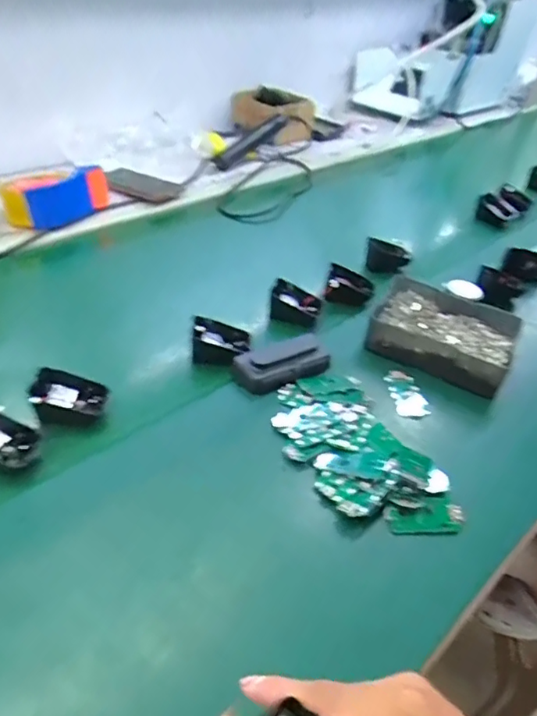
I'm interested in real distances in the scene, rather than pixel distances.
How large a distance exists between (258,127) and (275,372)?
2.797 ft

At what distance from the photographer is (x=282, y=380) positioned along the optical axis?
569 millimetres

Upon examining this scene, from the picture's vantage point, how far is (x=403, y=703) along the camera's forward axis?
0.252 meters

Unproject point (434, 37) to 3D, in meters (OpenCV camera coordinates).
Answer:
(0.467, -0.902, 1.541)

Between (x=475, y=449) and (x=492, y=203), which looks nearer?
(x=475, y=449)

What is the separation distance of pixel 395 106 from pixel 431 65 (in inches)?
9.66

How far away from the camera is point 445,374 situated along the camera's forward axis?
610mm

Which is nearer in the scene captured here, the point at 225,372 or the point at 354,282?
the point at 225,372

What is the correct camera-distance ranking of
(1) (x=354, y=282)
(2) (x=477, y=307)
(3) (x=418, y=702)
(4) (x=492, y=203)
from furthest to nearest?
(4) (x=492, y=203) > (1) (x=354, y=282) > (2) (x=477, y=307) > (3) (x=418, y=702)

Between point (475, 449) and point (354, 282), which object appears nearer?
point (475, 449)

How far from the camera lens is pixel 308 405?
21.59 inches

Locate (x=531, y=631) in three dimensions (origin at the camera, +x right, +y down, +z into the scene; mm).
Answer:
(454, 472, 944)

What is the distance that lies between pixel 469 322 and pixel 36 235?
630mm

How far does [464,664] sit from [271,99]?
1.238m

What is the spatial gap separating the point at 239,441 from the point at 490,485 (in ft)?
0.963

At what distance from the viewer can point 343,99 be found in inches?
65.96

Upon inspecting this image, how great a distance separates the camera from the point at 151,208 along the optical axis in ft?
2.973

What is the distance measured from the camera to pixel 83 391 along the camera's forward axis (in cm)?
52.6

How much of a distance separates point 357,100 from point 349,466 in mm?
1441

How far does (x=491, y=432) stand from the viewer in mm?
598

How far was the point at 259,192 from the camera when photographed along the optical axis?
1.091 metres

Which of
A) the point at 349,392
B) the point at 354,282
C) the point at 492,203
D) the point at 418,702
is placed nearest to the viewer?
the point at 418,702

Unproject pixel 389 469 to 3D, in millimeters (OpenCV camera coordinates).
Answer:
(105, 97, 476)
